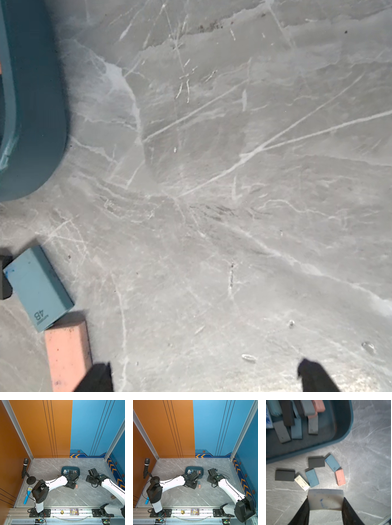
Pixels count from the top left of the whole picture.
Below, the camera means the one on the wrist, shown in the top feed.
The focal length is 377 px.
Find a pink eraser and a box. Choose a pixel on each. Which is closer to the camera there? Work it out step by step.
Pink eraser: at (68, 352), depth ≈ 22.9 cm
Box: at (7, 16), depth ≈ 18.0 cm
Depths: 18.0 < 22.9
Closer: box
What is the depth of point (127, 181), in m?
0.23
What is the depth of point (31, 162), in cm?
20.1
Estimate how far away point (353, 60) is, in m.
0.21
